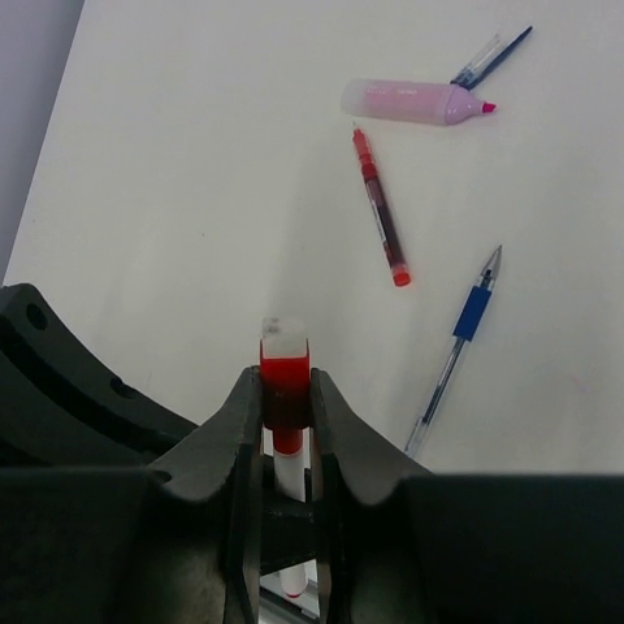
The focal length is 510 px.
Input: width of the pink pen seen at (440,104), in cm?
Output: The pink pen seen at (440,104): about 2.4 cm.
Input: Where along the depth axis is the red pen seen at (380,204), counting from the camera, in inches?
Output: Estimated at 12.4 in.
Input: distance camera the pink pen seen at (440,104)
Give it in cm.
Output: Estimated at 30.4 cm.
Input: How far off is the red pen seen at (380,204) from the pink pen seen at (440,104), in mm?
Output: ~68 mm
